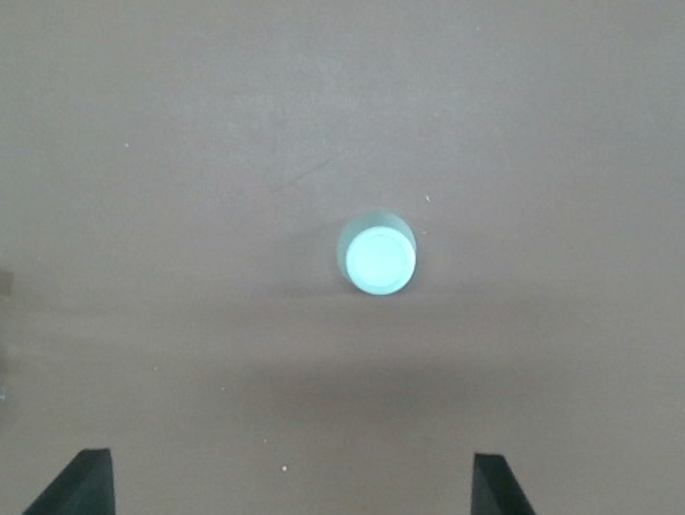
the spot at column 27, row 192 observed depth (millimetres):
575
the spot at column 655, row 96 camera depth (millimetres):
556
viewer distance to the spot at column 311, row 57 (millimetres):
557
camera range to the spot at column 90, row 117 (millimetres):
566
